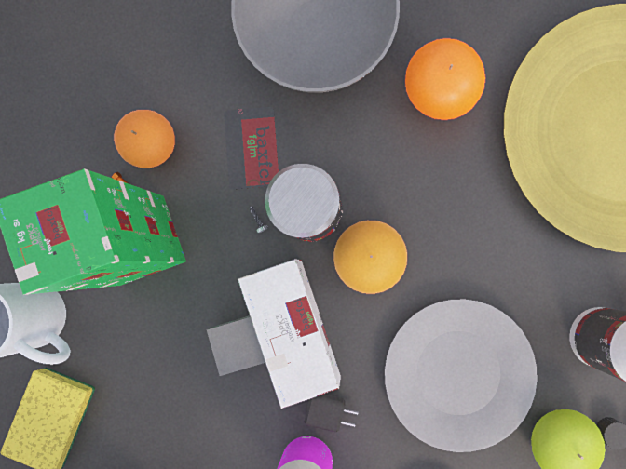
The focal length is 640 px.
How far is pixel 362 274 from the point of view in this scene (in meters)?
0.613

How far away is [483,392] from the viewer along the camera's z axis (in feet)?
2.163

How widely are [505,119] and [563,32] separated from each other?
0.112 m

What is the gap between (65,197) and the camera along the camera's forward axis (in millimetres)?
496

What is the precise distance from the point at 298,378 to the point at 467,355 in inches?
7.22

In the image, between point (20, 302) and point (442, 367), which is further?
point (442, 367)

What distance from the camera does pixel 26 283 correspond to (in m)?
0.495

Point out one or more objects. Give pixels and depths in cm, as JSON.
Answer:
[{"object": "cube", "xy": [235, 345], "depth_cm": 63.6}]

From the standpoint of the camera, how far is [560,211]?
0.649m

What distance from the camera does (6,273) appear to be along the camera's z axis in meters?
0.704

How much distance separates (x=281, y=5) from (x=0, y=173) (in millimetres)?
355

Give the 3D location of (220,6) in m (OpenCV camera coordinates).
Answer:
(-0.101, -0.249, 0.701)

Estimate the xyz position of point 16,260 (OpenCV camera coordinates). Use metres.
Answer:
(-0.225, 0.019, 0.496)

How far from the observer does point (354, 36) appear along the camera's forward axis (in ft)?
2.244

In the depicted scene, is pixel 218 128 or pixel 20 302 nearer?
pixel 20 302

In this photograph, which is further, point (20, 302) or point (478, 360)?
point (478, 360)

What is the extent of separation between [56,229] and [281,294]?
8.38 inches

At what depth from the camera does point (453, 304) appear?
2.142ft
